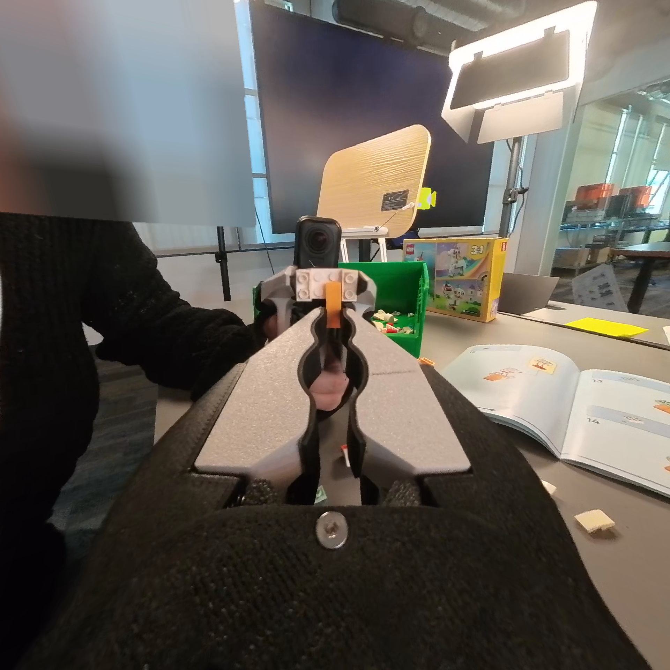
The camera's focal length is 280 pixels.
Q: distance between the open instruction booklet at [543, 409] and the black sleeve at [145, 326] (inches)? 16.5 inches
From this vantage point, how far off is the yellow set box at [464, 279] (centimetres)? 50.6 centimetres
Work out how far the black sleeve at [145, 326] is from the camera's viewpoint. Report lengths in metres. 0.333 metres
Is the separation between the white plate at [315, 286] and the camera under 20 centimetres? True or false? True
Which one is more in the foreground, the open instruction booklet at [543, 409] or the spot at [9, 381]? The spot at [9, 381]
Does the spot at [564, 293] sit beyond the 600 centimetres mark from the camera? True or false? False
